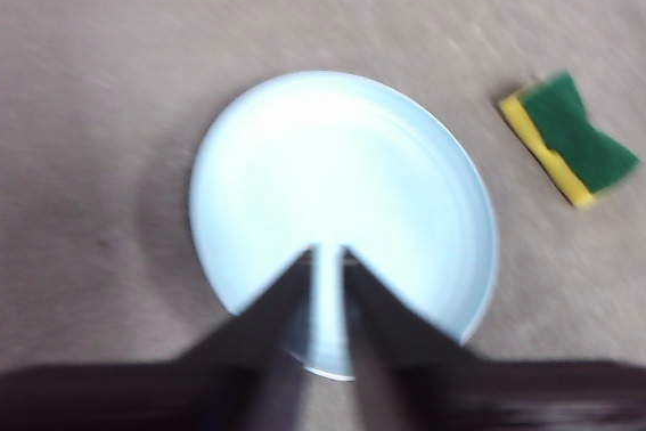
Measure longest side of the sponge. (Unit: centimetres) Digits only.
10.0

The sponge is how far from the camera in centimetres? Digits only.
41.1

